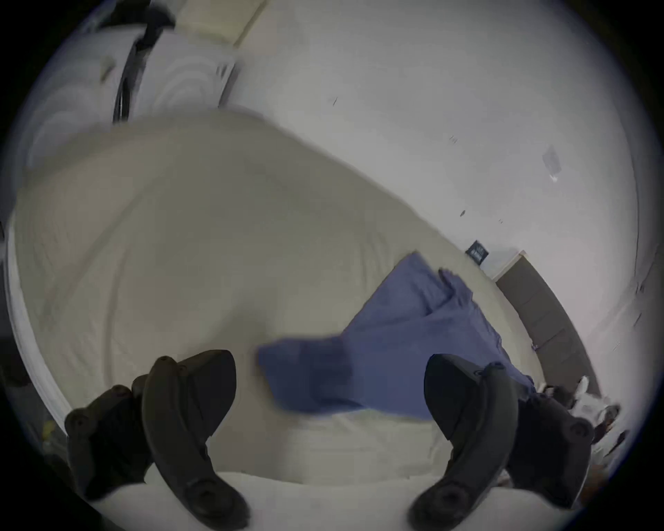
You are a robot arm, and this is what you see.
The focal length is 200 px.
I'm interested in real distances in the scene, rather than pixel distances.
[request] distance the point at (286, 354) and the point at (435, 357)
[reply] Close to 5.6 inches.
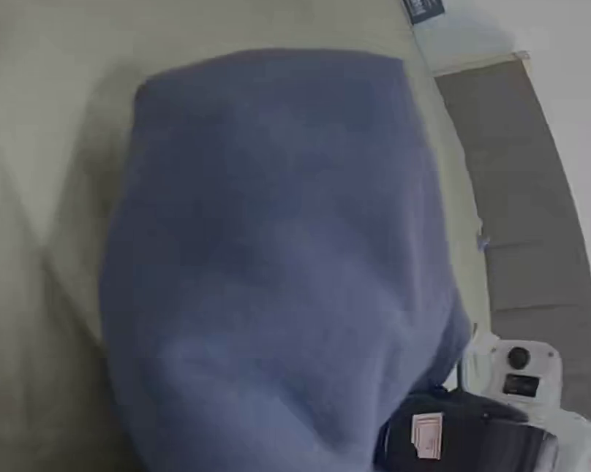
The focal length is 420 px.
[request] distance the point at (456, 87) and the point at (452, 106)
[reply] Close to 3.3 inches.
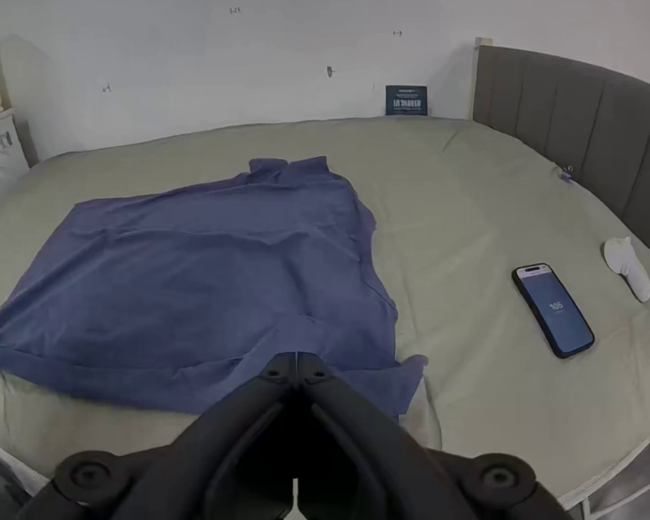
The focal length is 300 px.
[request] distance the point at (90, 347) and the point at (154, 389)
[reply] Close to 4.7 inches.
